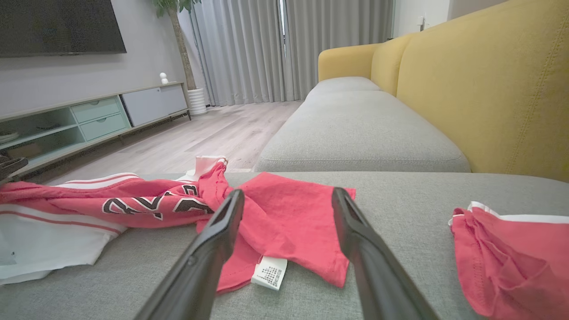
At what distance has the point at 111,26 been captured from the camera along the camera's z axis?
212.6 cm

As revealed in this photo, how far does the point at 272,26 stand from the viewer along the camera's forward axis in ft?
10.385

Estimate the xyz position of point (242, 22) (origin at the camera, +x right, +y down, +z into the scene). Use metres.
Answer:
(-0.649, -2.325, 3.227)

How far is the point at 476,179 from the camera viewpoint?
13.38 inches

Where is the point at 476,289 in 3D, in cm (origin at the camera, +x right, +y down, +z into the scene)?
(14.2, 8.3, 15.7)

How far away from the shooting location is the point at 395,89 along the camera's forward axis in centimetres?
140.7

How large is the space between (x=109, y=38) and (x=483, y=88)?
3.006 metres

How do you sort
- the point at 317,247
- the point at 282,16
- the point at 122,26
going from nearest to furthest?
the point at 317,247 → the point at 122,26 → the point at 282,16

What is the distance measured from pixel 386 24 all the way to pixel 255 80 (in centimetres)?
202.3

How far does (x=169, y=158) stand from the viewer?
170.2 cm

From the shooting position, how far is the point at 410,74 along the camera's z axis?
1.122 meters

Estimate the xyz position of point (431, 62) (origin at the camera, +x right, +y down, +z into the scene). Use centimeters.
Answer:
(57.4, -45.3, 84.1)

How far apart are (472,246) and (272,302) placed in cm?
17.7

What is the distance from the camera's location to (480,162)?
517 millimetres

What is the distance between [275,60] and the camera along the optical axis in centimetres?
336.6

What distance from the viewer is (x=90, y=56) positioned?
2036 millimetres

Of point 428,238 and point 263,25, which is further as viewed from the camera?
point 263,25

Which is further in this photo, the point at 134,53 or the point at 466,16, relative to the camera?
the point at 134,53

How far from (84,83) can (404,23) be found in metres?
3.272

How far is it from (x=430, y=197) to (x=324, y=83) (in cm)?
202.8

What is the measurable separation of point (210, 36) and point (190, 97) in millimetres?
1155

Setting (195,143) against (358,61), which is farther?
(358,61)

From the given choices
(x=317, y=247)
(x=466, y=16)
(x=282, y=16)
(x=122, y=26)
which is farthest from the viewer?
(x=282, y=16)
